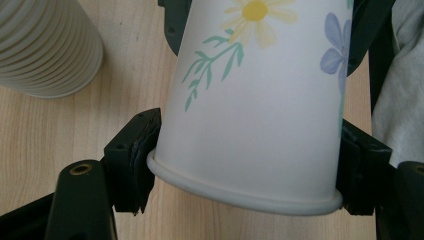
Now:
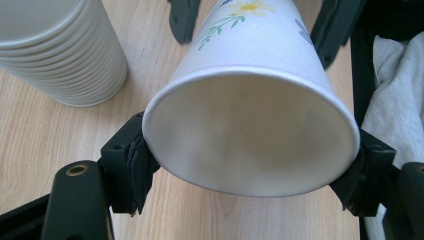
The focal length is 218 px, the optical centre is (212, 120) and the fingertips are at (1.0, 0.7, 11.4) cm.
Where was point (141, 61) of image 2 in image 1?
[119, 38]
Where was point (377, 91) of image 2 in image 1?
[398, 57]
